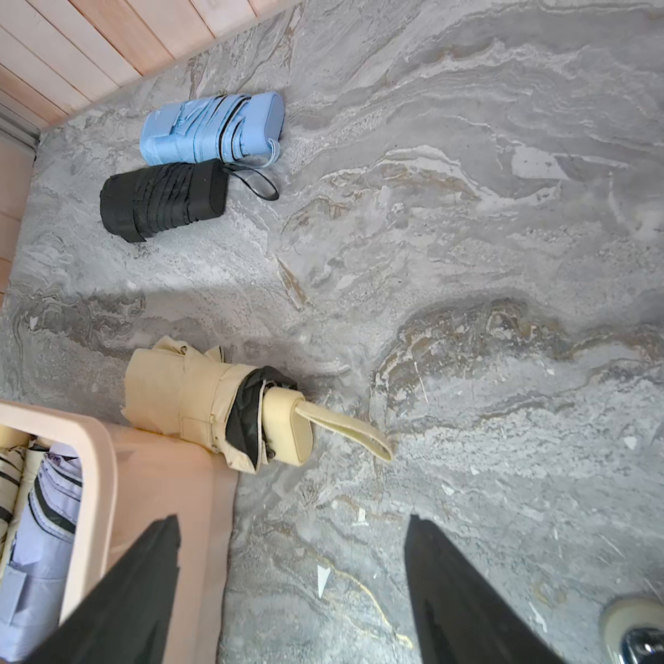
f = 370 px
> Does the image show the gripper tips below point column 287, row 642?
No.
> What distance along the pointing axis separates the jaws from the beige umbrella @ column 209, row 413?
The along-axis distance from the fingertips to the beige umbrella @ column 209, row 413 works out to 15.1 cm.
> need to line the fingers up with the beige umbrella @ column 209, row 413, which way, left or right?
To line up with the beige umbrella @ column 209, row 413, the gripper must shift left.
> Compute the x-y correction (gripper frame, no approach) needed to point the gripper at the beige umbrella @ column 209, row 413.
The alignment correction needed for the beige umbrella @ column 209, row 413 in the tool frame is 6.4 cm to the left and 8.4 cm down.
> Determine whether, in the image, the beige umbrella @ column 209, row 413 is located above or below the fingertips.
The beige umbrella @ column 209, row 413 appears above the fingertips in the image.
